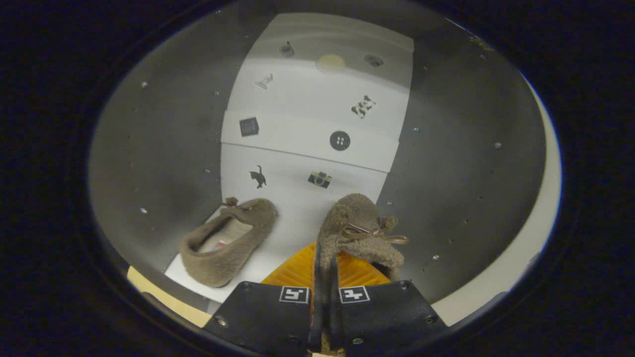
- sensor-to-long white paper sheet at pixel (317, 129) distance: 11.1 in.
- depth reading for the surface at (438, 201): 6.5 in.
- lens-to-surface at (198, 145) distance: 7.8 in.
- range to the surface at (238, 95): 9.5 in.
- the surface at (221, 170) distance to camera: 11.7 in.
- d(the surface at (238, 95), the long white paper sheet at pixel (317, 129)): 7.2 in.
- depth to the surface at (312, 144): 11.4 in.
